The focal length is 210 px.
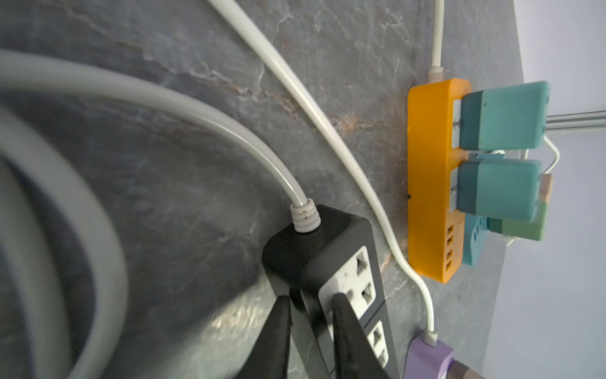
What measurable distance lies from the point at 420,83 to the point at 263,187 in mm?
170

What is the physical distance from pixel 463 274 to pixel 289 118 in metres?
0.370

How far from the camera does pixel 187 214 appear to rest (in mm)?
84

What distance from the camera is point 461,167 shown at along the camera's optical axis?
0.576 ft

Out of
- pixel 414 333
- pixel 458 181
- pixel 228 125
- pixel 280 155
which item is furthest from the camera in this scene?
pixel 414 333

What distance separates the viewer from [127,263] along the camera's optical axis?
7.3 centimetres

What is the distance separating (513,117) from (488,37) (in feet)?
0.765

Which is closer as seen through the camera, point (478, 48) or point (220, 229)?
point (220, 229)

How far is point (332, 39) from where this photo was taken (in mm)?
120

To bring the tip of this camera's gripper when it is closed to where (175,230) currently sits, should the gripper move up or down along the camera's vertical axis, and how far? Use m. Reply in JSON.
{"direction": "up", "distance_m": 0.035}

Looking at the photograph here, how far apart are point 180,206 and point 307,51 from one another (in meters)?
0.093

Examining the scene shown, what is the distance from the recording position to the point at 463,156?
7.15 inches

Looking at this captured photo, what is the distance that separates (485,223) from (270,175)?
0.933 feet

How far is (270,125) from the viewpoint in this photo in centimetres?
10.1

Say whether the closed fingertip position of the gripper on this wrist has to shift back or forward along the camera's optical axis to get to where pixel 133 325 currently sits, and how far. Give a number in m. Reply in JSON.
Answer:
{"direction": "back", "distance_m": 0.018}

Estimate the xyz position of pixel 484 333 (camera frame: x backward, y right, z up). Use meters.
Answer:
(-0.477, 0.398, -0.310)

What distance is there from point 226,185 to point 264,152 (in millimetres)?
21

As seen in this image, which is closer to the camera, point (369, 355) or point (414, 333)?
point (369, 355)

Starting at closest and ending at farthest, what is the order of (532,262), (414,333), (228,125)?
(228,125)
(414,333)
(532,262)

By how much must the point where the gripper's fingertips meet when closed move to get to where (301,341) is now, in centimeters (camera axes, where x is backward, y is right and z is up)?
(-0.7, -0.2, -1.8)

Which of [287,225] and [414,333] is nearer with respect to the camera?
[287,225]

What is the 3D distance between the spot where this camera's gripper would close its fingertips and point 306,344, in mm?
18

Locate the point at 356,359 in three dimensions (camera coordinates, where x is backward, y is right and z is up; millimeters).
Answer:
(-60, 14, -46)

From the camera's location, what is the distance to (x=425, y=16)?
0.180 meters

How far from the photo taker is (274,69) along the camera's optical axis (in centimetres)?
9.6

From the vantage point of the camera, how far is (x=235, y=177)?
94 mm

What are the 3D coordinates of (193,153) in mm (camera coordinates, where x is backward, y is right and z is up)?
(-83, -44, 12)
